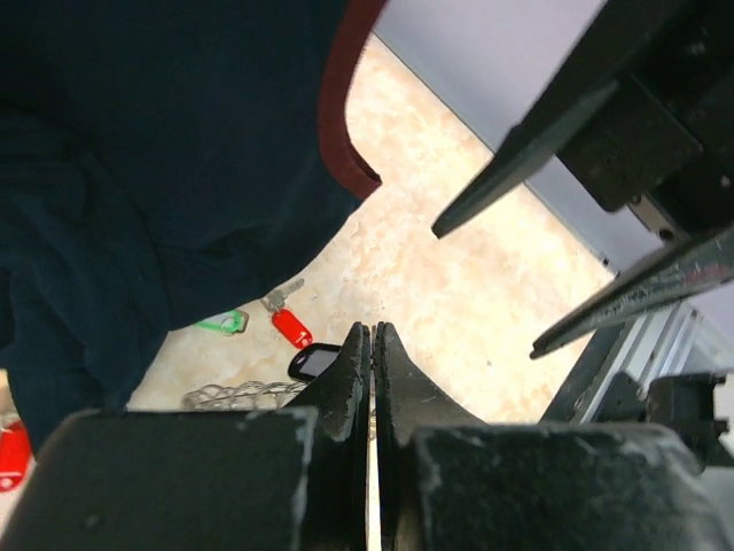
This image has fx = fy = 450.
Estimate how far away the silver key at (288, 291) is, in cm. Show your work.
Actual size ≈ 4.9 cm
Edges: (266, 308), (303, 280)
Size in pixels = sqrt((303 - 266)^2 + (308 - 280)^2) = 46 px
Distance from the camera = focal length * actual size / size in pixels = 450 * 4.9 / 46 = 47.9 cm
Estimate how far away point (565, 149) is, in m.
0.197
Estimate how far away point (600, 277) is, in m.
0.658
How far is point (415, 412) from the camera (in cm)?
7.7
